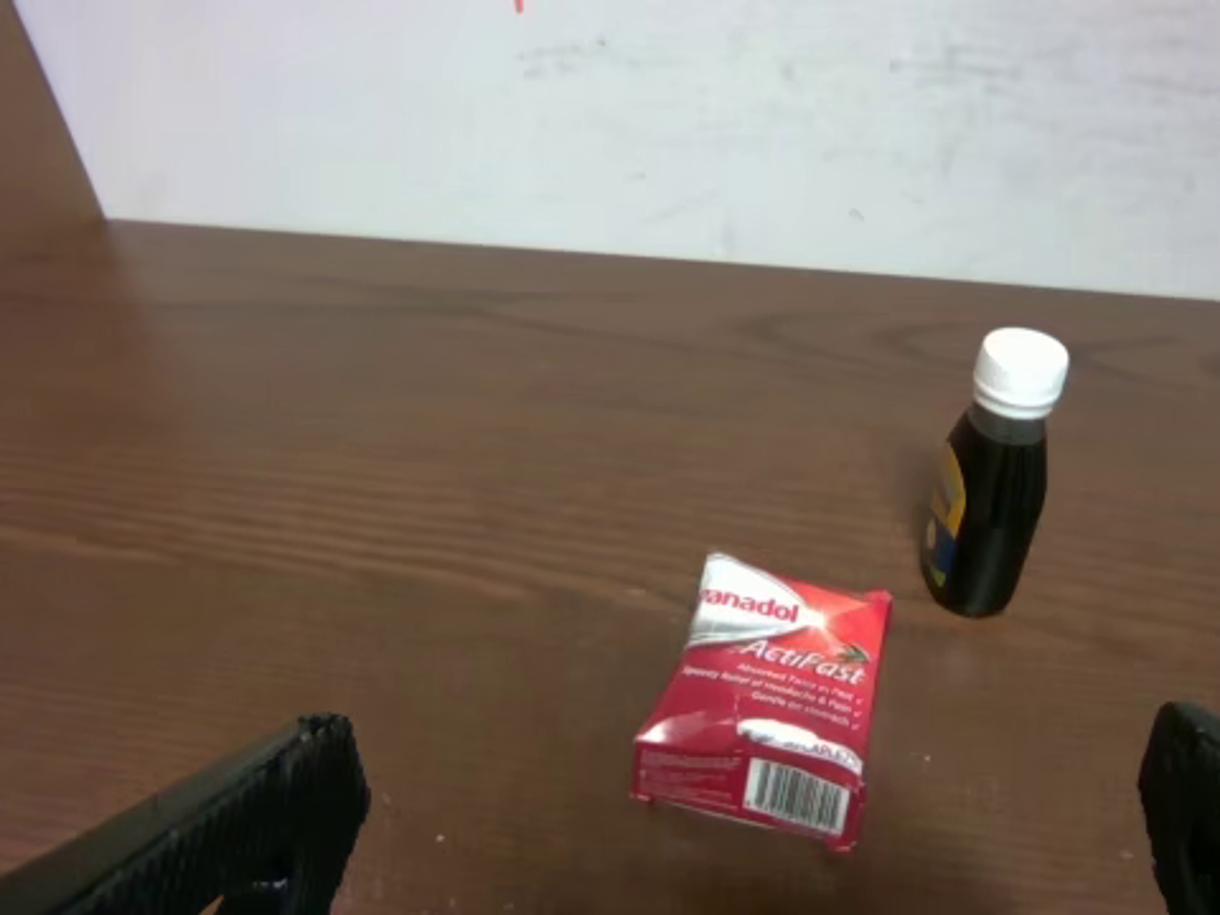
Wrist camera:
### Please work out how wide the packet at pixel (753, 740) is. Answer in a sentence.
I'd say 0.062 m.

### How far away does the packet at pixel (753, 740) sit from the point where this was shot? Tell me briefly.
0.242 m.

